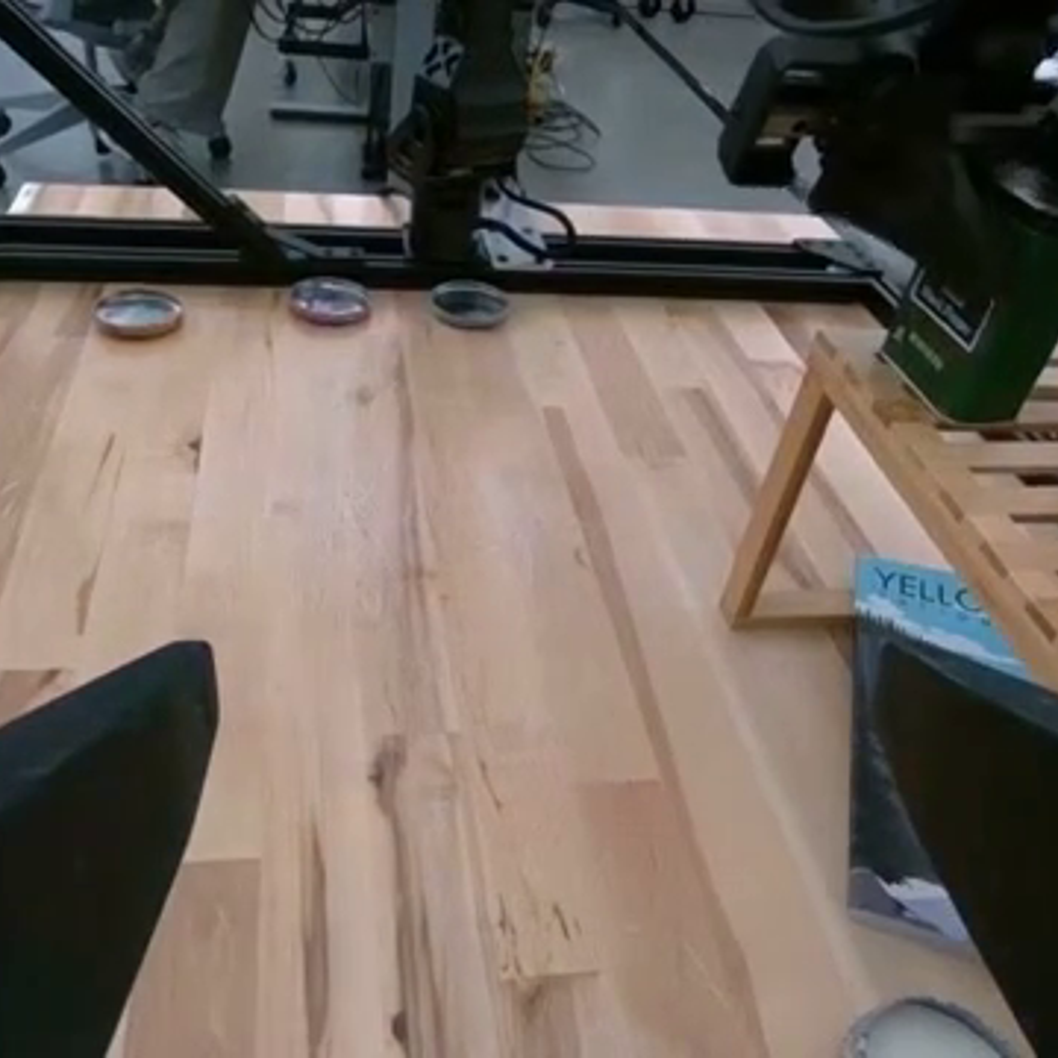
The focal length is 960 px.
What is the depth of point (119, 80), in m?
2.65
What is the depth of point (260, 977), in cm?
34.7
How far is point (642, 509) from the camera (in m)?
0.58
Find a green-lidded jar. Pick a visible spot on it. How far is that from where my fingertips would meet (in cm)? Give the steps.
Where the fingertips would meet: pixel (559, 687), depth ≈ 10.9 cm
Green-lidded jar: pixel (980, 327), depth ≈ 34.0 cm
Ahead = object depth - fingertip depth = 34.0 - 10.9 = 23.1 cm
Right of the fingertips ≈ 17.3 cm
Down from the fingertips ≈ -8.9 cm
Total distance = sqrt(ahead^2 + right^2 + down^2) = sqrt(23.1^2 + 17.3^2 + (-8.9)^2) = 30.2 cm
